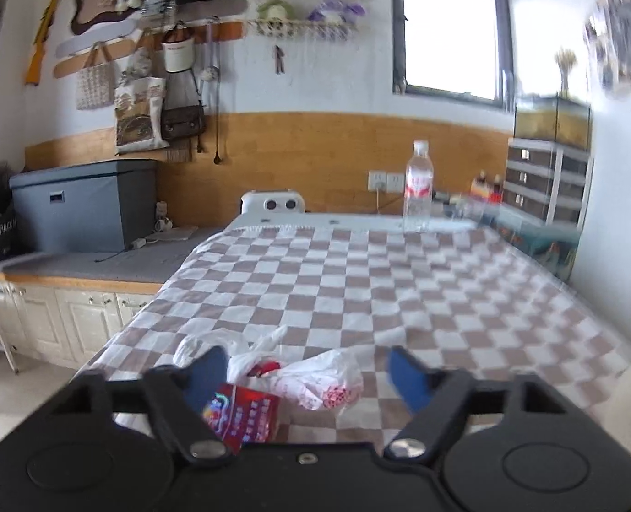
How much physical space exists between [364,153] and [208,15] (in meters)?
1.01

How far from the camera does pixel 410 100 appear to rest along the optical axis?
140.5 cm

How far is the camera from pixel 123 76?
1.25 meters

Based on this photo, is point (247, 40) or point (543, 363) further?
point (247, 40)

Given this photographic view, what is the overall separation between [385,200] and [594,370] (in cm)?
131.0

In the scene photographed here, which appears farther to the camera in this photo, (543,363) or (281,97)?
(281,97)

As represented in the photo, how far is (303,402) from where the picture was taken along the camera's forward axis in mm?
220

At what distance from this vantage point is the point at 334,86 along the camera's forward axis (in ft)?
4.56

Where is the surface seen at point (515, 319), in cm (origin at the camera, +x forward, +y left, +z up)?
(41.6, -28.3, -8.7)

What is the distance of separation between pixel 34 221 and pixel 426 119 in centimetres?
191.5

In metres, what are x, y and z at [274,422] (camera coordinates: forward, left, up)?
(0.215, 0.028, -0.115)

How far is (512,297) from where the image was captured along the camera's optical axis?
1.562 ft

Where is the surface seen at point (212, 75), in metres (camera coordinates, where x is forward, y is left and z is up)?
(1.340, 0.460, 0.820)

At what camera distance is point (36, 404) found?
99.3 centimetres

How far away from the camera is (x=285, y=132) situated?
145.7cm

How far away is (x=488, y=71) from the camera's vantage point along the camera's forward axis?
1417mm

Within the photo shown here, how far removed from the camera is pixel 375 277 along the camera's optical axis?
545mm

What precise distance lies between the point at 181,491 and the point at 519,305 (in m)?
0.53

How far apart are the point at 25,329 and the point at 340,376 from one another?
175.9 centimetres

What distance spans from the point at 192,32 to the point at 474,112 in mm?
1385

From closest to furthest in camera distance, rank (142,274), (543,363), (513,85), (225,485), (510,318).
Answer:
1. (225,485)
2. (543,363)
3. (510,318)
4. (142,274)
5. (513,85)

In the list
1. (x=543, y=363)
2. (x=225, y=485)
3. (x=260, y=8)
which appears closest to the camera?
(x=225, y=485)

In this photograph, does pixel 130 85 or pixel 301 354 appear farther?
pixel 130 85
